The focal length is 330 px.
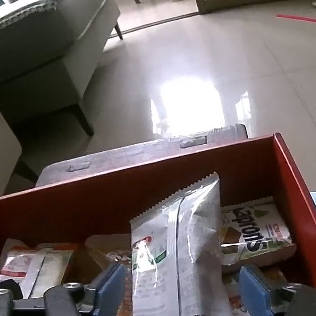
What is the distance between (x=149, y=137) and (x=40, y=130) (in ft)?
1.414

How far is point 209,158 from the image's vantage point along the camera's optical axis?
22.9cm

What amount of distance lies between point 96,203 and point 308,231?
0.154 meters

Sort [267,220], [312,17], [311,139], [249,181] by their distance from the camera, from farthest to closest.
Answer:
1. [312,17]
2. [311,139]
3. [249,181]
4. [267,220]

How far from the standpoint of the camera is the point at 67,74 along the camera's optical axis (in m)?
0.787

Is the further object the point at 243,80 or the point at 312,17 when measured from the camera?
the point at 312,17

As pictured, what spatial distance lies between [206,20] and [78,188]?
143.8 centimetres

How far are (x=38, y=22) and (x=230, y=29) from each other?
0.866 m

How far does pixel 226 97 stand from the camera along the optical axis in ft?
2.939

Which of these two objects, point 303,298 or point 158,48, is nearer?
point 303,298

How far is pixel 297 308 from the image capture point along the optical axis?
2.99 inches

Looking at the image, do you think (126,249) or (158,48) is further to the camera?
(158,48)

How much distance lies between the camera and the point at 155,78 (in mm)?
1121

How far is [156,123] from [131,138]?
7.9 centimetres

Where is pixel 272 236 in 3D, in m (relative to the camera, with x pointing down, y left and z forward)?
(0.047, -0.070, 0.191)

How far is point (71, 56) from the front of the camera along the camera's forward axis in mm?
810

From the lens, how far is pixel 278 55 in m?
1.013

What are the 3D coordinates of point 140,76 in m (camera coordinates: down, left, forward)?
(-0.292, 0.064, 1.170)

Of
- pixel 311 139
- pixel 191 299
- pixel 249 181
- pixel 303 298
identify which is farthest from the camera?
pixel 311 139

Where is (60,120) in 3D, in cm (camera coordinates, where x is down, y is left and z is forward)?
(-13.0, 32.6, 107.9)

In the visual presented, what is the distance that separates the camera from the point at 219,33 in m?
1.306

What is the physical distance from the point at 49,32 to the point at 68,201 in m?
0.596

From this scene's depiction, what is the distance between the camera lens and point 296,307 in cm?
7.7
